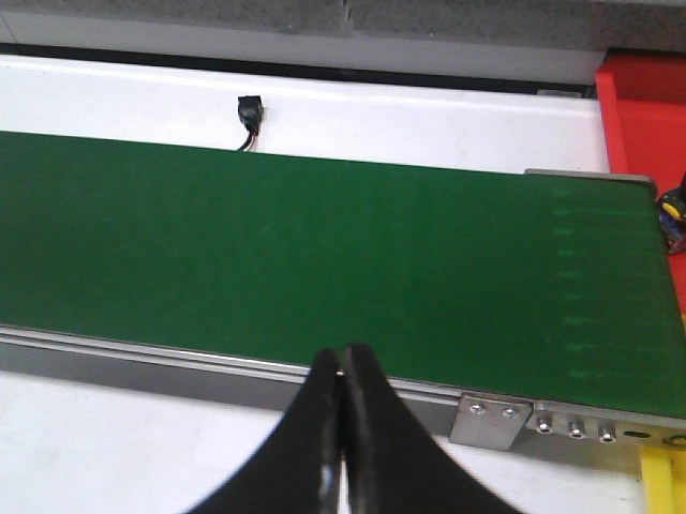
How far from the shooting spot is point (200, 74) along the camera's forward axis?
526 millimetres

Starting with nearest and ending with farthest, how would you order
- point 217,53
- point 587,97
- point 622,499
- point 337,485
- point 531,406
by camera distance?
point 337,485
point 531,406
point 622,499
point 587,97
point 217,53

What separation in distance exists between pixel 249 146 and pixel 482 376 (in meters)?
0.291

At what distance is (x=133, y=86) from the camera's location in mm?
521

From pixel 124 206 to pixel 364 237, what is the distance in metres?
0.155

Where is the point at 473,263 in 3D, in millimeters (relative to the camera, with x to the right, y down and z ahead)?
(75, 11, 298)

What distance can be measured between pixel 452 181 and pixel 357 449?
0.896ft

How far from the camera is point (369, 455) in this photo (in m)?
0.073

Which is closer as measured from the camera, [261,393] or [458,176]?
[261,393]

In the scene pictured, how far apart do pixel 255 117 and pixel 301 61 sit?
3.54 inches

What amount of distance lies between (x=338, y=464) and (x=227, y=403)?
0.879ft

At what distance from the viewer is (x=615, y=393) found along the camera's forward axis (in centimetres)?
25.0

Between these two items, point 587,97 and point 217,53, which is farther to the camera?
point 217,53

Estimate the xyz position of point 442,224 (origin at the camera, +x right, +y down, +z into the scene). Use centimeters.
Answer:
(6.1, -1.2, 31.5)

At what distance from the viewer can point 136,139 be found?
1.561ft

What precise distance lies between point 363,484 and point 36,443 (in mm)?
325

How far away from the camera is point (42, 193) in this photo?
348 millimetres

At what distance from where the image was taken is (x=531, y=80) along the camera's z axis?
0.482 m

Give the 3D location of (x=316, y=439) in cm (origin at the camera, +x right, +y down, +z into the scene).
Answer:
(-0.3, 2.8, 7.7)

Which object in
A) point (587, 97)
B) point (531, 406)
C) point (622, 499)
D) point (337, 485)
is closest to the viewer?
point (337, 485)

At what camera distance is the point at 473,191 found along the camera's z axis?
1.077ft

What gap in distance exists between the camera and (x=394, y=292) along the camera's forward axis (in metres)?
0.289

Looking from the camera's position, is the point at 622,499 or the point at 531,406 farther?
the point at 622,499
